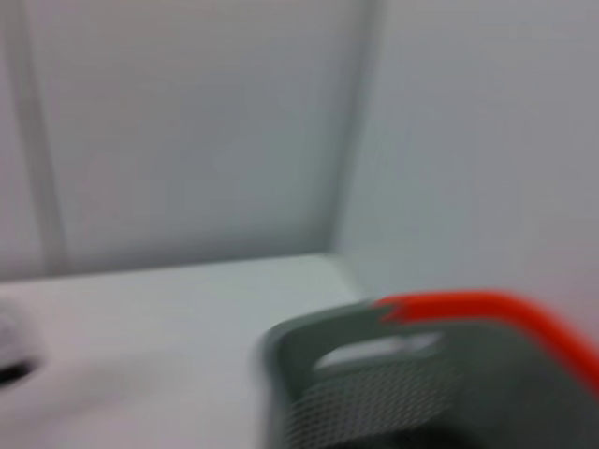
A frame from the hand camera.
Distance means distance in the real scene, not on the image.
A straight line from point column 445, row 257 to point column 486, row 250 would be 5.9 centimeters long.
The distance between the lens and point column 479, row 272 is 55.6 centimeters.
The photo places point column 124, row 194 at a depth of 66.7 centimeters.
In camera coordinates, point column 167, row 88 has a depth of 60.4 centimeters.
